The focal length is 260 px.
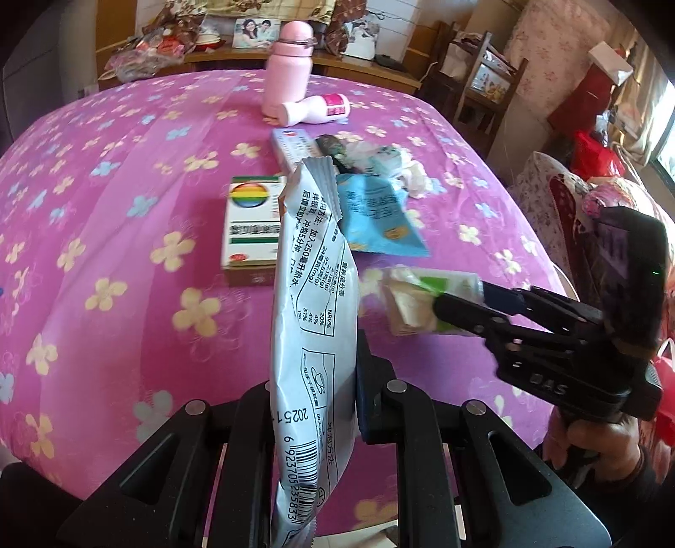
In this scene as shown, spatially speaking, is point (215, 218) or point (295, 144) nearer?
point (215, 218)

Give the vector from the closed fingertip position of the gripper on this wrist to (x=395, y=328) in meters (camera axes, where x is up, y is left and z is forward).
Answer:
(0.000, -0.040, 0.036)

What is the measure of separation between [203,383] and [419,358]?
158 mm

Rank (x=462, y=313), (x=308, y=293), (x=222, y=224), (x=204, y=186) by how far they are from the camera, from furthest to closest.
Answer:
(x=204, y=186), (x=222, y=224), (x=462, y=313), (x=308, y=293)

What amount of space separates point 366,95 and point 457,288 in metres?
0.581

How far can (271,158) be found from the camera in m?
0.286

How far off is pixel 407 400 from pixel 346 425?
30 millimetres

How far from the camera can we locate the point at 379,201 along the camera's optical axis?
24.4 centimetres

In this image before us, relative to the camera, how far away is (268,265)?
0.174 metres

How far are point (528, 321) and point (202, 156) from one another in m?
0.436

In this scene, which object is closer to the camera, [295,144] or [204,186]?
[204,186]

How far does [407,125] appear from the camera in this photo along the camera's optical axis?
1.514ft

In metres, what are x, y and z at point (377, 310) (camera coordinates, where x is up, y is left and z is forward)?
(-0.027, -0.035, 0.203)

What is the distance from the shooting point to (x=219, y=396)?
0.141m

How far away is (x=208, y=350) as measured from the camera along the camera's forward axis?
6.11 inches

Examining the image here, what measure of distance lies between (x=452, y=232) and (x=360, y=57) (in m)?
1.566

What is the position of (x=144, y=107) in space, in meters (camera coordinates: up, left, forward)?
(0.336, 0.381, 0.330)

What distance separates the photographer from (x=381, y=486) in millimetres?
128

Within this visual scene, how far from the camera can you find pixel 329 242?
3.39 inches

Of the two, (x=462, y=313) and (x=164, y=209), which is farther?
(x=164, y=209)

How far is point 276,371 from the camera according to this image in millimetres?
62

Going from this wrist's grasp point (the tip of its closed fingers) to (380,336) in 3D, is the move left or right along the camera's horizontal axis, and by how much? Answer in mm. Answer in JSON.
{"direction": "right", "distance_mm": 35}

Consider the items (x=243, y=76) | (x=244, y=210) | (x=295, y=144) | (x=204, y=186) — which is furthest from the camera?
(x=243, y=76)

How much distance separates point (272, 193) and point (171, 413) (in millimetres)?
188

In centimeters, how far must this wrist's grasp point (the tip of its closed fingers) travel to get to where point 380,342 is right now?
7.0

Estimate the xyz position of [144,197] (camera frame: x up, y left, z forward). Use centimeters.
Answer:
(8.2, 20.0, 21.2)

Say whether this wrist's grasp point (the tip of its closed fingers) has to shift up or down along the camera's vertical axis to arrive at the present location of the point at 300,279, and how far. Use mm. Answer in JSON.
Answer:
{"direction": "up", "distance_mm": 34}
